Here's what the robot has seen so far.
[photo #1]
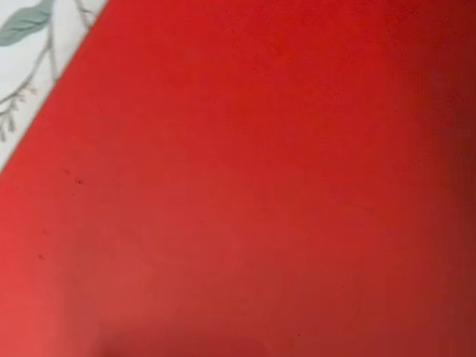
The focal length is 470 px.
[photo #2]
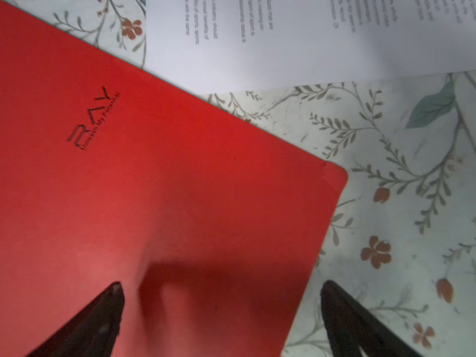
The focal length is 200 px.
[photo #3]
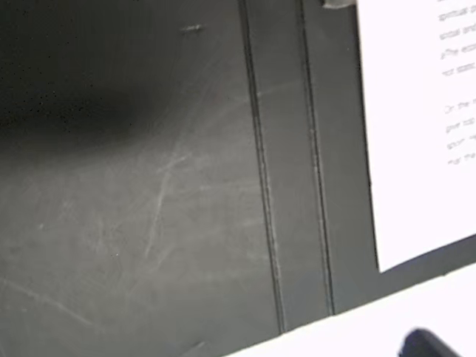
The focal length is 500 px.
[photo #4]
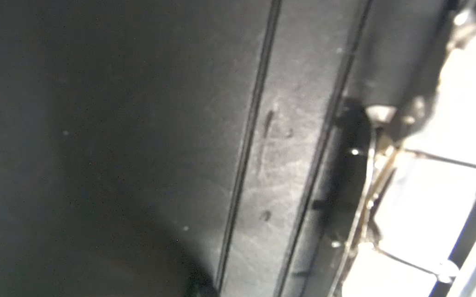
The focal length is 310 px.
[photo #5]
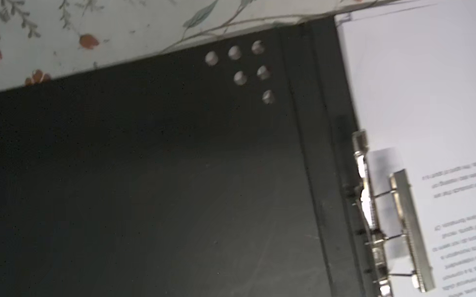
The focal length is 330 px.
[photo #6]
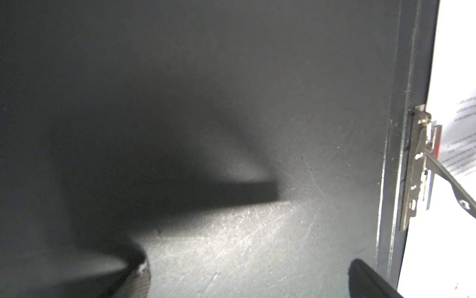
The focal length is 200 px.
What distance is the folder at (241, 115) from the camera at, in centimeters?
9.5

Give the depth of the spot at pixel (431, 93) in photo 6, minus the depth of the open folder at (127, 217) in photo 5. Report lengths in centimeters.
-6.5

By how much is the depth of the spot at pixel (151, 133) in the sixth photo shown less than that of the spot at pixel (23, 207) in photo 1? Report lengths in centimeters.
6.6

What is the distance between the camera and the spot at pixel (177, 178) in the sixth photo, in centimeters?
9.2

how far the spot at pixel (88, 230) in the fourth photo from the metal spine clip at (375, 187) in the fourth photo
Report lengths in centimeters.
7.8

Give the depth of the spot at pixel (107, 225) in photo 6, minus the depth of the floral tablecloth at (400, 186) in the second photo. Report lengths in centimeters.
-4.2

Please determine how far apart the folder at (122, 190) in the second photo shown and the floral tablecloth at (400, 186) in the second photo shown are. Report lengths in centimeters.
16.5

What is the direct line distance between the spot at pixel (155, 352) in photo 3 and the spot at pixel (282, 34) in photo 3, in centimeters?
10.7

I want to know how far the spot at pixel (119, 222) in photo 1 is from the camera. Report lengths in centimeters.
15.1

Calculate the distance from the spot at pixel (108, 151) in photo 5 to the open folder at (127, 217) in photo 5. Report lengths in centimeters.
4.0

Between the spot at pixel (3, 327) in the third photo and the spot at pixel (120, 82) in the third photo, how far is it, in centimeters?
7.9

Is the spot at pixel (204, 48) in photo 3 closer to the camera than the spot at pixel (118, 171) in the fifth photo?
yes

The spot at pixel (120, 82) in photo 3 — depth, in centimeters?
14.3

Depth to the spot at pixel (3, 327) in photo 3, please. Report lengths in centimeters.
15.3

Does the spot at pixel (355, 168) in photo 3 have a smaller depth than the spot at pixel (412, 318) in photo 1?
no

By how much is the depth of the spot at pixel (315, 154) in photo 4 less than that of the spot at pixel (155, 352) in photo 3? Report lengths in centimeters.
9.3

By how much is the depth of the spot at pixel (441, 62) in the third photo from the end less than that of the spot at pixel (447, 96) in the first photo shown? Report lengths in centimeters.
8.2

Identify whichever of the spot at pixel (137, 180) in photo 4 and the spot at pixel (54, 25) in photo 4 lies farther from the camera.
spot at pixel (137, 180) in photo 4

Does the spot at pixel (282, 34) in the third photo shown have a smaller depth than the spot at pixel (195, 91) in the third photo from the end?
no

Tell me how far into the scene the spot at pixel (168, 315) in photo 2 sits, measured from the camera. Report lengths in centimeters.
10.3

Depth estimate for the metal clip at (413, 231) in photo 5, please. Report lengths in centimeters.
19.2

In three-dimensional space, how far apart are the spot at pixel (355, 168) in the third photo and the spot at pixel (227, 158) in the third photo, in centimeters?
4.9

